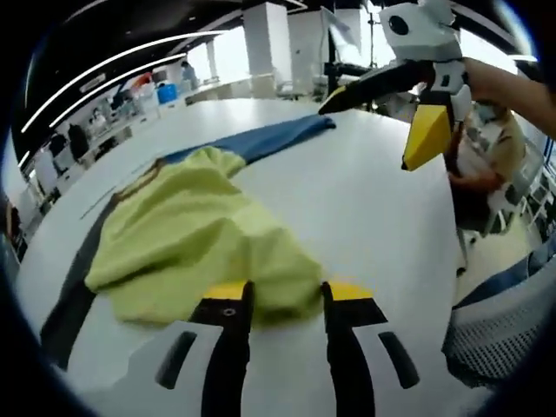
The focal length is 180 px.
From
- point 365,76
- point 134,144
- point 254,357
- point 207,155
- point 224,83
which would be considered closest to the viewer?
point 254,357

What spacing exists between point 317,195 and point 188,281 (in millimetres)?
158

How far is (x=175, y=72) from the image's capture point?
364.5 cm

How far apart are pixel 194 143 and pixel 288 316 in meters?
0.39

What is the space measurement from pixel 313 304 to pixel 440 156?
1.217 feet

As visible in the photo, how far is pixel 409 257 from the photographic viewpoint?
135 millimetres

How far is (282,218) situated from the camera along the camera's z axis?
184mm

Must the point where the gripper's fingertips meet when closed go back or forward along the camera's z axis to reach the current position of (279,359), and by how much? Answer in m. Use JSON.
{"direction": "back", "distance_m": 0.034}

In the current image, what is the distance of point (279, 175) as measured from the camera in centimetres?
24.0

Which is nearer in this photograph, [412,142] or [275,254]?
[412,142]

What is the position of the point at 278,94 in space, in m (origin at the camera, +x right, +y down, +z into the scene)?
(-0.130, -1.991, 2.911)

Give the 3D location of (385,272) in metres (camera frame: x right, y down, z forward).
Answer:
(0.082, 0.056, 0.129)

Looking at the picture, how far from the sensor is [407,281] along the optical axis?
4.67 inches

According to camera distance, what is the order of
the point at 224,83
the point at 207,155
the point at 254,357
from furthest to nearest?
1. the point at 224,83
2. the point at 207,155
3. the point at 254,357

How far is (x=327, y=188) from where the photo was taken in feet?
0.70

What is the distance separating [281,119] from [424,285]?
0.43 m

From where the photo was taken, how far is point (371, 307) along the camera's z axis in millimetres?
75

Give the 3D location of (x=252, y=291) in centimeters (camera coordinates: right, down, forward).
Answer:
(-2.1, 5.4, 10.4)

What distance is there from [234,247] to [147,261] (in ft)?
0.29

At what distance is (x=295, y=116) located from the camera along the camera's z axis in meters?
0.43

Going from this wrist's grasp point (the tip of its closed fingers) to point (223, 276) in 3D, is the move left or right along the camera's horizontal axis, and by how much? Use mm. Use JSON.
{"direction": "left", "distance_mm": 41}

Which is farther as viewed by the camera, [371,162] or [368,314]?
[371,162]

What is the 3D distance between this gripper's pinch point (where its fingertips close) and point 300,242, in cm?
4.3

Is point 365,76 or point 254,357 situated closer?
point 254,357

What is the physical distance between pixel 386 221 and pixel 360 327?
0.438 feet

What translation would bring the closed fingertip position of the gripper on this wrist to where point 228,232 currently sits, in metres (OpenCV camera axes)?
(-0.040, -0.030, 0.008)

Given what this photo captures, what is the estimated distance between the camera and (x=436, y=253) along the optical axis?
5.17 inches
